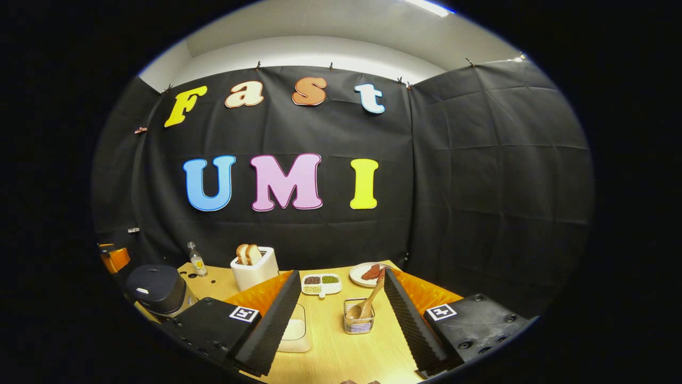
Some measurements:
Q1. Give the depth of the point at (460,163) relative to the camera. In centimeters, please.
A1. 77.3 cm

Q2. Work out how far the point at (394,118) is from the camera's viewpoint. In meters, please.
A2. 1.034 m

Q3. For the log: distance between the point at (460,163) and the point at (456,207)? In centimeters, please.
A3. 28.0 cm

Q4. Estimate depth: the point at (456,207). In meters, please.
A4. 0.783 m

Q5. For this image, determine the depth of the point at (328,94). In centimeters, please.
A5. 87.5 cm

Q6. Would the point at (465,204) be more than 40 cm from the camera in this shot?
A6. yes

